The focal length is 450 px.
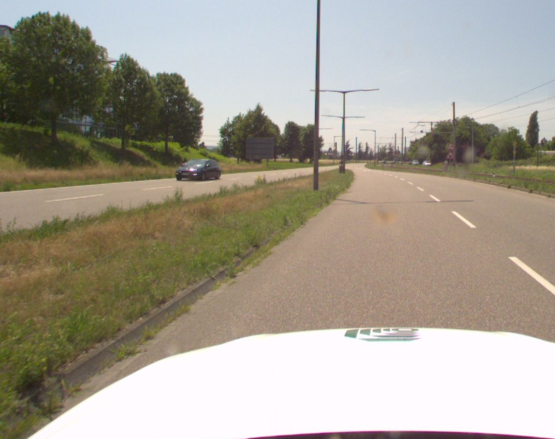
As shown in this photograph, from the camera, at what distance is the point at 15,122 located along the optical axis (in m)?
47.6

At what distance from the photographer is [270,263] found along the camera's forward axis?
697 cm

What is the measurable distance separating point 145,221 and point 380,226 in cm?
479

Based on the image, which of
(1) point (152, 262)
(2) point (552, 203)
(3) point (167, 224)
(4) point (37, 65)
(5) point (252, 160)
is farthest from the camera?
(5) point (252, 160)

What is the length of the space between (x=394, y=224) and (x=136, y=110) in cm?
4216

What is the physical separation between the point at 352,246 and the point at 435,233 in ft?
6.72

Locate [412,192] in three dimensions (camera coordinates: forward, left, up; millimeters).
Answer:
(18957, -5908, 1087)

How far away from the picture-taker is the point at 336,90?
4638cm

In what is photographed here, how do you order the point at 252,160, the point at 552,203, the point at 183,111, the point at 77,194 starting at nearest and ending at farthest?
the point at 552,203, the point at 77,194, the point at 183,111, the point at 252,160

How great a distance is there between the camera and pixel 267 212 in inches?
447

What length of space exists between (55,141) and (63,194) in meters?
23.6

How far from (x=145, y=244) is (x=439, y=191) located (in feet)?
50.3

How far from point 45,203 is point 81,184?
9648 mm

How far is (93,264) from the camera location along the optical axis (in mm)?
6227

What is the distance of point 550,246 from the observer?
6840 millimetres

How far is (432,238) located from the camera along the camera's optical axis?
8.14 m

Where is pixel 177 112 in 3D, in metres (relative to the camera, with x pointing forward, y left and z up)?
(55.50, 11.13, 12.49)

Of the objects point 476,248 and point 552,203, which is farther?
point 552,203

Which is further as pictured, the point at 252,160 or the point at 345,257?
the point at 252,160

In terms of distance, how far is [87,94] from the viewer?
39.2 m

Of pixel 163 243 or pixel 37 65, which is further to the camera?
pixel 37 65

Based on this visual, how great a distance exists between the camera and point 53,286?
5.42m

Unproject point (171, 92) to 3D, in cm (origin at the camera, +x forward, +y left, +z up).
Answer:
(5698, 1218, 1527)
